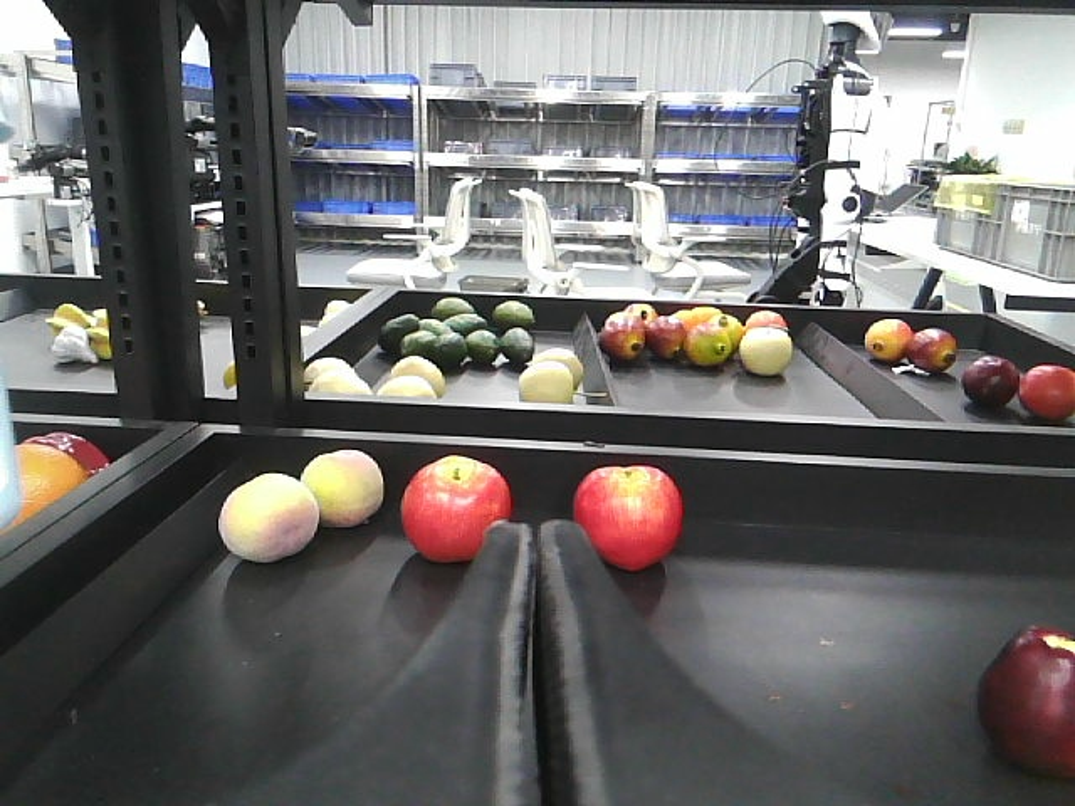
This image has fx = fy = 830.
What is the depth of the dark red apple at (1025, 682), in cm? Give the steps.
Actual span ≈ 7.9 cm
Opposite edges: (1025, 630), (1025, 768)
Span in pixels = 768 − 630 = 138 px
Depth = focal length × actual span ÷ span in pixels = 830 × 7.9 ÷ 138 = 47.5 cm
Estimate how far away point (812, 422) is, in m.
0.92
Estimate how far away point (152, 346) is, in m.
0.88
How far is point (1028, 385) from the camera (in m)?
1.14
